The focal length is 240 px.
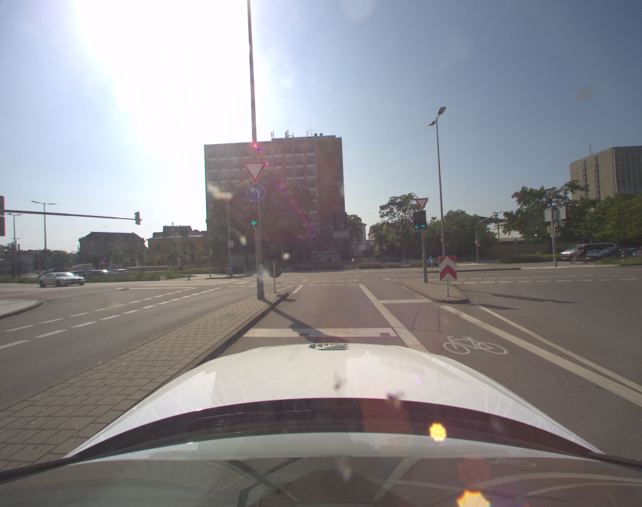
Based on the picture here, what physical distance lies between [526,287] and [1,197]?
27.6 meters

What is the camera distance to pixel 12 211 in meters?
14.3

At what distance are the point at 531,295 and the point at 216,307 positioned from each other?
10.0 meters

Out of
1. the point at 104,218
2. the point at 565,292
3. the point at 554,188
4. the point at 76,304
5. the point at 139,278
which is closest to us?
the point at 565,292

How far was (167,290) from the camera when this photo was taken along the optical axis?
44.8ft

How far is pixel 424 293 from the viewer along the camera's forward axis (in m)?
8.31

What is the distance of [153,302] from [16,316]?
429cm

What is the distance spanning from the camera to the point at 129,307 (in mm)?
8577

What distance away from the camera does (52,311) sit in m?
8.90

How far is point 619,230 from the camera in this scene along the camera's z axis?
123 feet

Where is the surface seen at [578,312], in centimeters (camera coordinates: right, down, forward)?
(595, 141, 566)

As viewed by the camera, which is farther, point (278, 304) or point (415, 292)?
point (415, 292)

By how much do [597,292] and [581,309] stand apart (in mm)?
2962

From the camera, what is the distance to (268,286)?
12777mm

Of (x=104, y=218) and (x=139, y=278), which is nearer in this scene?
(x=104, y=218)

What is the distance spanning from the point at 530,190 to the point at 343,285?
4448 cm

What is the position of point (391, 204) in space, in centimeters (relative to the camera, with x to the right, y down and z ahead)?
(1639, -1158, 5945)

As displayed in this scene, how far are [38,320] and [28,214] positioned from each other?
1296cm

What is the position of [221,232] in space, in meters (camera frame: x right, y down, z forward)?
(-20.56, -3.76, 47.39)

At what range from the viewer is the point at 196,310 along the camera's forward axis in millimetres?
7211

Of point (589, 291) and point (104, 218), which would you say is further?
point (104, 218)

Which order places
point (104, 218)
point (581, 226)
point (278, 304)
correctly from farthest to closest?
point (581, 226) > point (104, 218) > point (278, 304)

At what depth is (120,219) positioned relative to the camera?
1984 cm
